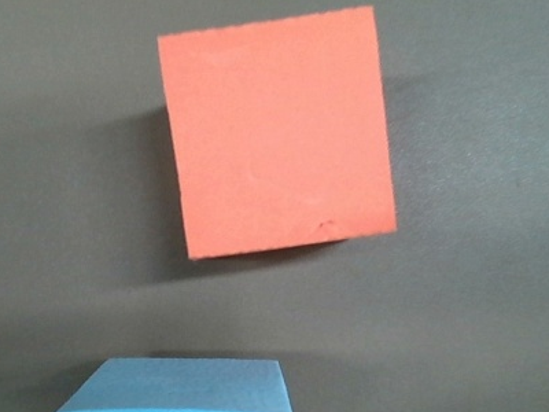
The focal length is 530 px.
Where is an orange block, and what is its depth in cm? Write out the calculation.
Location: (275, 103)
Opposite edges: (264, 22), (296, 245)
Size in pixels = √((296 - 264)² + (245 - 22)²) = 225 px
True size ≈ 6.1 cm
Depth = focal length · true size / size in pixels = 530 · 6.1 / 225 = 14.4 cm
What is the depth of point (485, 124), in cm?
20.2
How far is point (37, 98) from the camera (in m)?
0.21
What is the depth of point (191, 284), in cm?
20.8
